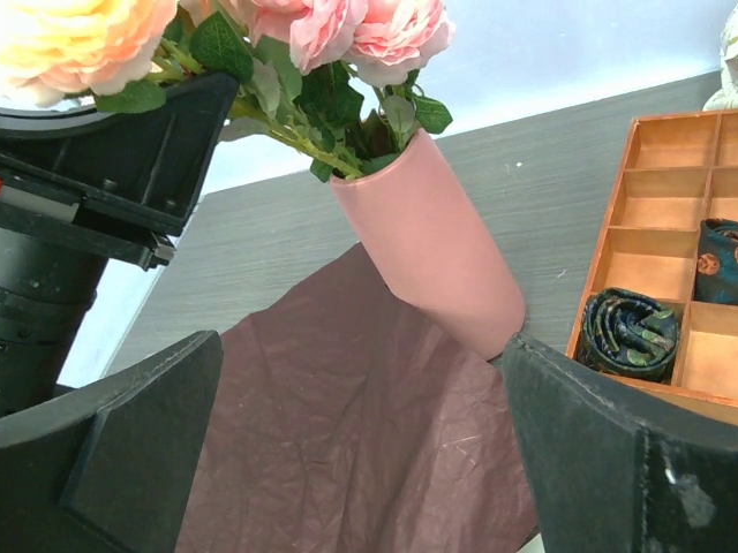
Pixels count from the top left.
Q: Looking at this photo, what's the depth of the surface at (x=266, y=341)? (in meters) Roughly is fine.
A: Roughly 0.73 meters.
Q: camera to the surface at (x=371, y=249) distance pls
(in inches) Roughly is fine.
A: 17 inches or so.
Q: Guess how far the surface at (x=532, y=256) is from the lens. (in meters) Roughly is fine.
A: Maybe 0.60 meters.
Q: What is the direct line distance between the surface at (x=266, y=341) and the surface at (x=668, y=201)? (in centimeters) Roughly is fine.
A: Straight line: 54 centimeters.
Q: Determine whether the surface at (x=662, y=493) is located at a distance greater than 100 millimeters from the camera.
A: No
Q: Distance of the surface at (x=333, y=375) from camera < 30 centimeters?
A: No
